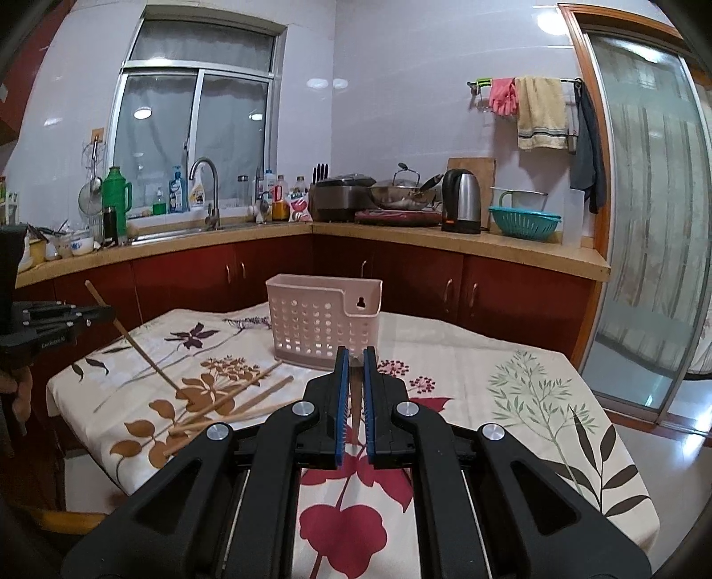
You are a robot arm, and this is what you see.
Of the surface at (570,176) and the surface at (216,155), the one in front from the camera's view is the surface at (570,176).
For the surface at (329,196) versus the surface at (499,92), the deeper object is the surface at (329,196).
In camera coordinates, the surface at (154,212) has a depth of 115 centimeters.
The surface at (200,360) sits 45 centimeters from the camera.
